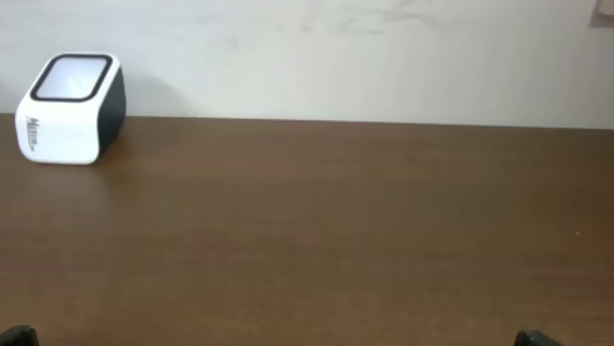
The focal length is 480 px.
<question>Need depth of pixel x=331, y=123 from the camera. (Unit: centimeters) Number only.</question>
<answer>62.8</answer>
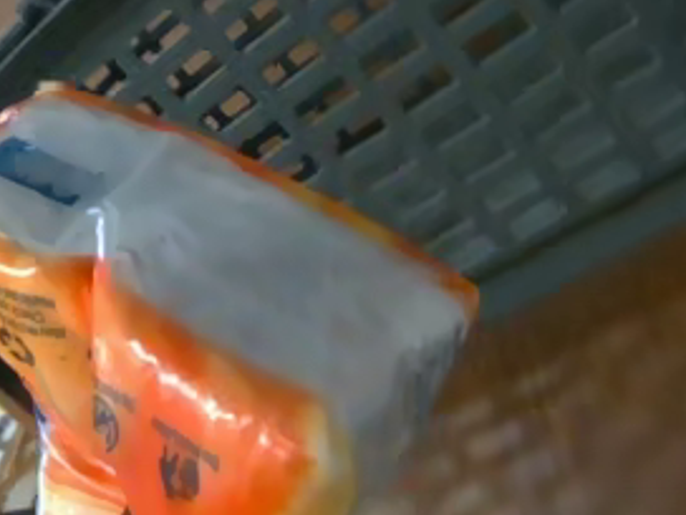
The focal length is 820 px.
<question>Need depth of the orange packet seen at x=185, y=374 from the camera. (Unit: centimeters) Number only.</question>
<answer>6.8</answer>
